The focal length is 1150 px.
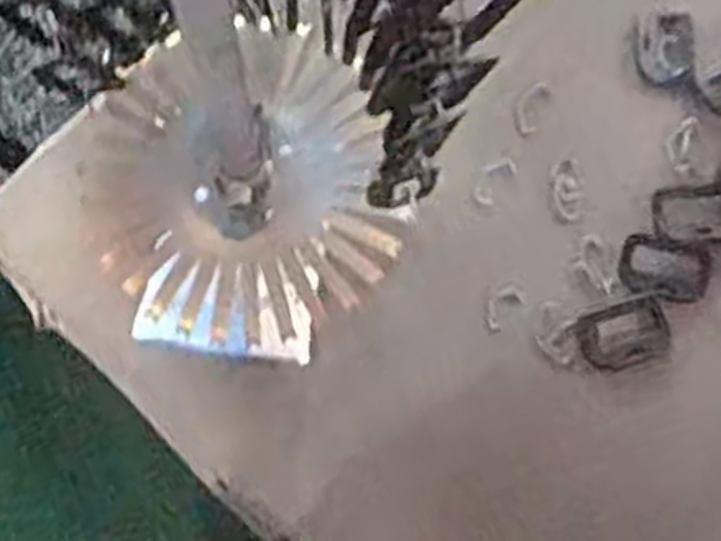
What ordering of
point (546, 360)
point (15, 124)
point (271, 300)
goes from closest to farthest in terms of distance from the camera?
point (271, 300), point (546, 360), point (15, 124)

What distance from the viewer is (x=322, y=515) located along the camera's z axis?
75.7 cm

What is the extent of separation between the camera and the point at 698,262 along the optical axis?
81.1cm

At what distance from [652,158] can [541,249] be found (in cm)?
10.7

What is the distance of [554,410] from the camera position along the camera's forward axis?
0.78 meters

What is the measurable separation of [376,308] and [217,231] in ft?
0.43

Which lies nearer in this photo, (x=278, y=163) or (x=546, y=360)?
(x=278, y=163)

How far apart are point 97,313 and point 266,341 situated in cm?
12.7

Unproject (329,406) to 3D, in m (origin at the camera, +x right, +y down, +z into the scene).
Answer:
(-0.021, 0.089, 0.766)

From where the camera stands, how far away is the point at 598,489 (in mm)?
774

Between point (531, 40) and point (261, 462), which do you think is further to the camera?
point (531, 40)

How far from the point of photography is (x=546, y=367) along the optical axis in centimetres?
79.1

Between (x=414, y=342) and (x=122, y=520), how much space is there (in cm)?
83.8

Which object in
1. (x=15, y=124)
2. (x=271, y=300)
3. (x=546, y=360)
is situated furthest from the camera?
(x=15, y=124)

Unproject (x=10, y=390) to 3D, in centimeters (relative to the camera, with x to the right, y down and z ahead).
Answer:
(-45.8, 15.7, 149.6)

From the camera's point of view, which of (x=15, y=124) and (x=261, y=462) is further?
(x=15, y=124)

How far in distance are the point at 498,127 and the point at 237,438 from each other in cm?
28.7

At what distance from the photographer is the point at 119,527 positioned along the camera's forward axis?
1.50 m

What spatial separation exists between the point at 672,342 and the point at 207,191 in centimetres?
33.2

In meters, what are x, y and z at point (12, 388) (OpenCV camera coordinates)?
(-0.455, 0.155, 1.494)

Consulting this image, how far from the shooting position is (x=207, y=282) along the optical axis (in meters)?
0.72

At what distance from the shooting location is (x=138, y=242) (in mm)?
722

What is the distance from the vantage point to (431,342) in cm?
78.6
